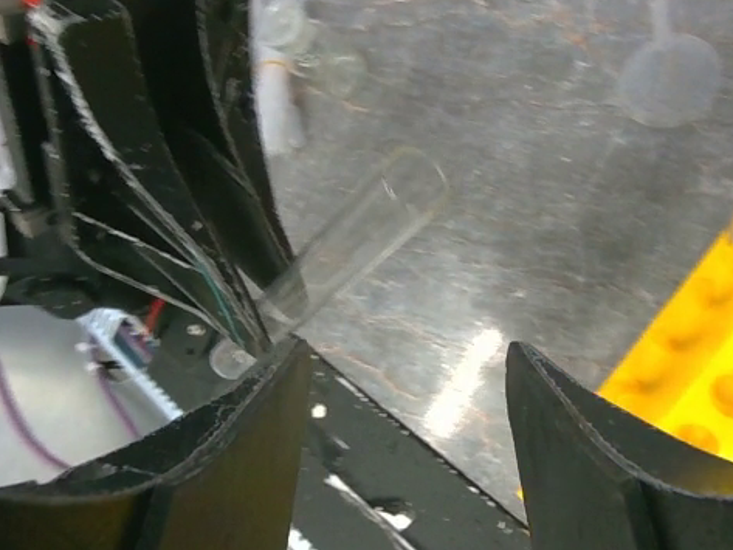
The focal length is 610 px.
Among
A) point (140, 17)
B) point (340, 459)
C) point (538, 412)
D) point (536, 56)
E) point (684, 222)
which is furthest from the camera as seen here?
point (340, 459)

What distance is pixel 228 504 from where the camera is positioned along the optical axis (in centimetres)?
8.6

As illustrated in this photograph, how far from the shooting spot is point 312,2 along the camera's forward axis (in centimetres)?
53.6

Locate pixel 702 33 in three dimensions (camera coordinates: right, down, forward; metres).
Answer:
(0.217, -0.156, 0.371)

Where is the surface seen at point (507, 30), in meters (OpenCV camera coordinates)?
(0.105, -0.182, 0.440)

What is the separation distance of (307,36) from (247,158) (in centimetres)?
26.1

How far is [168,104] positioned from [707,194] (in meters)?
0.314

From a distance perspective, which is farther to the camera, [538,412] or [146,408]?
[146,408]

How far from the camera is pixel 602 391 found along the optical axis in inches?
14.22

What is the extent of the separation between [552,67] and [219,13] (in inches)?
11.70

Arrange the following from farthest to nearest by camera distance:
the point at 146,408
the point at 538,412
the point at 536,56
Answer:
the point at 146,408 → the point at 536,56 → the point at 538,412

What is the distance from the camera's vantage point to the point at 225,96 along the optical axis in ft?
0.666

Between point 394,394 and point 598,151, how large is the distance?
0.731 ft

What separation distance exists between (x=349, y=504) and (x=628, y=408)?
0.212 m

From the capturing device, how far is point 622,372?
0.356 m

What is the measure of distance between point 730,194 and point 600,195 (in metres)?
0.078

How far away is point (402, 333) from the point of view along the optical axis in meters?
0.447

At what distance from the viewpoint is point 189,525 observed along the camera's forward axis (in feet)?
0.235

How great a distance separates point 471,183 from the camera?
1.430ft

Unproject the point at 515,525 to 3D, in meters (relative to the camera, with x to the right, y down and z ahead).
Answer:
(0.097, 0.163, 0.386)

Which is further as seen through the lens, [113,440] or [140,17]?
[113,440]

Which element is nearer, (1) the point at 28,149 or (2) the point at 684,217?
(1) the point at 28,149

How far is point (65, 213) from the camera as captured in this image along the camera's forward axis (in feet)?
0.705
